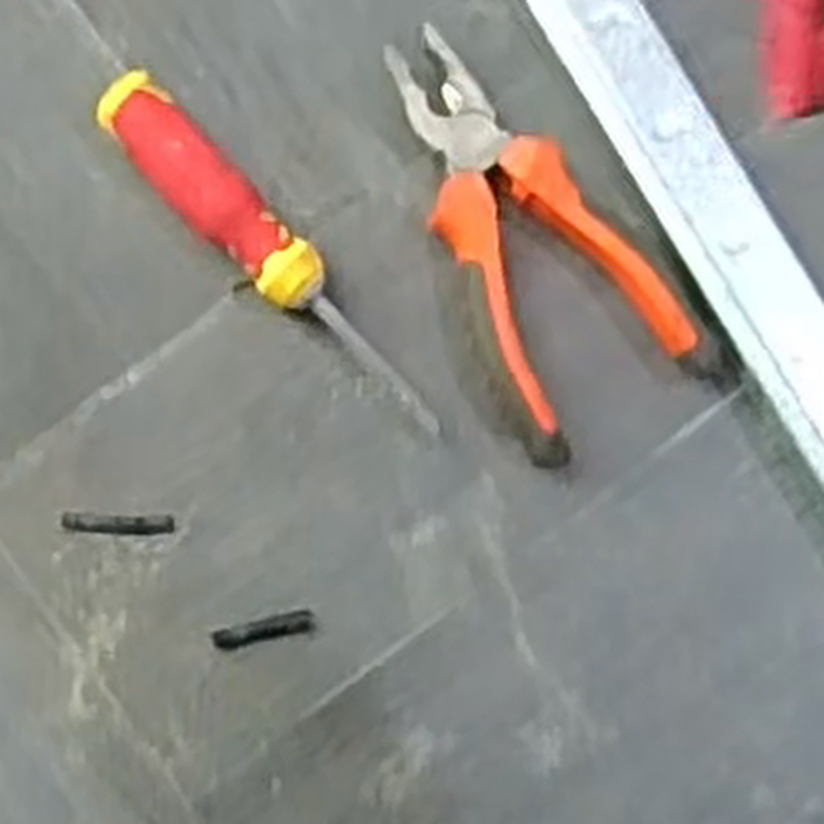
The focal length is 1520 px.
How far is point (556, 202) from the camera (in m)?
0.591
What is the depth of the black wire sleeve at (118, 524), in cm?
60.7
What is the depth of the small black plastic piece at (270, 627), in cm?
60.5
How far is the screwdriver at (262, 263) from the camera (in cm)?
59.6
